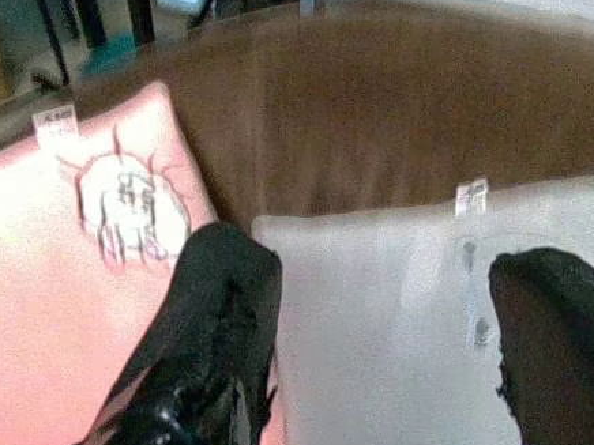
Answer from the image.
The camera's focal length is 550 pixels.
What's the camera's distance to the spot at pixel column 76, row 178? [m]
approx. 0.372 meters

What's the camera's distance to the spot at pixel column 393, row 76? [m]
approx. 0.440 meters

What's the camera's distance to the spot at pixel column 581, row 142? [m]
approx. 0.389 meters

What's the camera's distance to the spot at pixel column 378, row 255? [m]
approx. 0.388 meters

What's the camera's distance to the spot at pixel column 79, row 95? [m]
approx. 0.485 meters

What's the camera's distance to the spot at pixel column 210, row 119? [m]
approx. 0.471 meters

